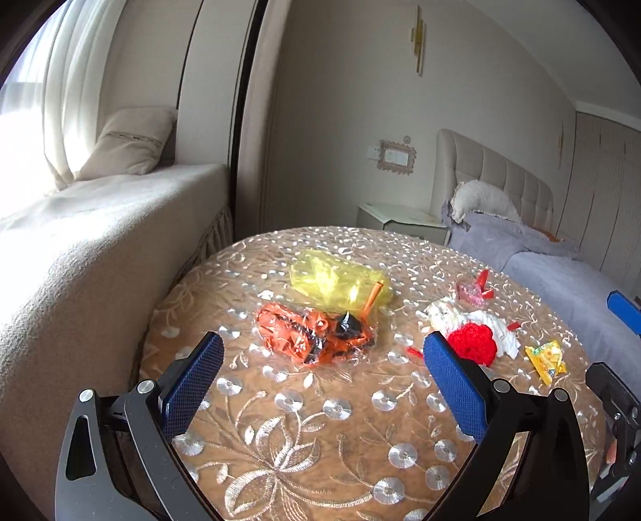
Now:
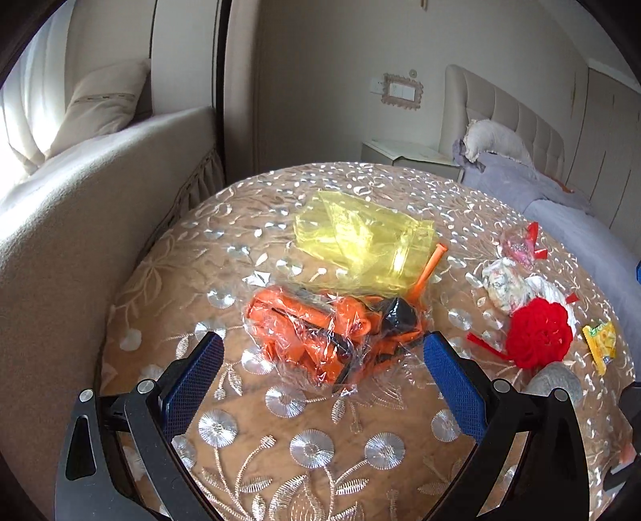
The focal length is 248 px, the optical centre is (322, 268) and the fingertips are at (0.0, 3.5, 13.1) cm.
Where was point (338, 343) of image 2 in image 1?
[309, 332]
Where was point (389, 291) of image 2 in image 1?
[345, 311]
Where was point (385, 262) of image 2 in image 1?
[345, 295]
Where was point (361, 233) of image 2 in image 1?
[331, 277]
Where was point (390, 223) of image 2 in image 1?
[352, 271]
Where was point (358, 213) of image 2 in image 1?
[332, 266]
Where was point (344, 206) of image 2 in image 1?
[323, 260]
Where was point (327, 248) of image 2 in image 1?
[310, 287]
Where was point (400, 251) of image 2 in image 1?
[354, 287]
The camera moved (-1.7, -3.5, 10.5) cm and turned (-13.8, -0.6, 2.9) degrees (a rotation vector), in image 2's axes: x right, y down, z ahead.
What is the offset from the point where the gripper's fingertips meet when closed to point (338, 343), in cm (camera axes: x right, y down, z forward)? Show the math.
In image 1: (309, 332)
Lens distortion: small
Corrected for the turn = (309, 332) rotated by (13.8, 0.6, -2.9) degrees = (314, 271)
Shift in y = 271 - 343 = -72 px
Pixels from centre = 271 - 268 = 3 px
Depth = (focal length * move down - pixels from centre * move ahead) / shift = (248 * (-3.5) - 3 * 10.5) / (-72) = (-868 - 31.5) / (-72) = -899.5 / (-72) = 12.5 cm
Right of the camera: about 0.9 cm
Down from the camera: about 3.9 cm
Offset = (right, down, depth) - fingertips = (0.9, 3.9, 12.5) - (0.0, 3.5, 13.1) = (0.9, 0.4, -0.6) cm
Would the fingertips close on that exact spot? yes
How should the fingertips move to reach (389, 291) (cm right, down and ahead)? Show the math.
In image 1: (345, 311)
Lens distortion: small
Corrected for the turn = (345, 311) rotated by (13.8, 0.6, -2.9) degrees = (348, 250)
Shift in x = 348 - 389 = -41 px
Pixels from centre = 348 - 322 = 26 px
Depth = (focal length * move right - pixels from centre * move ahead) / shift = (248 * (-1.7) - 26 * 10.5) / (-41) = (-421.6 - 273) / (-41) = -694.6 / (-41) = 16.9 cm
Right of the camera: about 4.8 cm
Down from the camera: about 1.6 cm
Offset = (right, down, depth) - fingertips = (4.8, 1.6, 16.9) - (0.0, 3.5, 13.1) = (4.8, -1.9, 3.8) cm
Would the fingertips close on that exact spot? no
